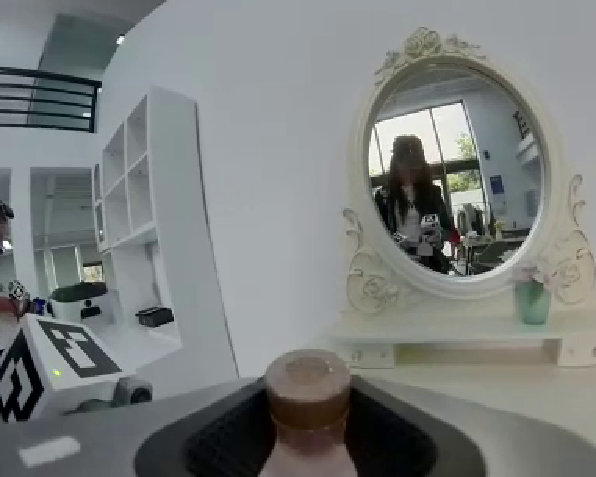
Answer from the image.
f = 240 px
Q: Which of the point at <312, 193> and the brown cap at pixel <308, 393> is the camera farther from? Answer in a sentence.
A: The farther one is the point at <312, 193>.
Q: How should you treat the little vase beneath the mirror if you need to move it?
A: I should grip it gently around its body and keep it upright so it doesn't tip or lose its flowers.
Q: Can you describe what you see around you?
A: I'm in a bright, white-walled room, with a bottle close in front of me between dark gripper pads. An ornate cream-framed mirror on the wall reflects a person with long hair and some large windows. To the left are white shelves and a white device with black-and-white square markers, and a small green vase sits below the mirror.
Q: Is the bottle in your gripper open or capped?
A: It looks closed, with its cap in place on top.
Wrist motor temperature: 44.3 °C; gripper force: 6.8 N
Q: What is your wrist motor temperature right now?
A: My wrist motor temperature is 44.3 °C.
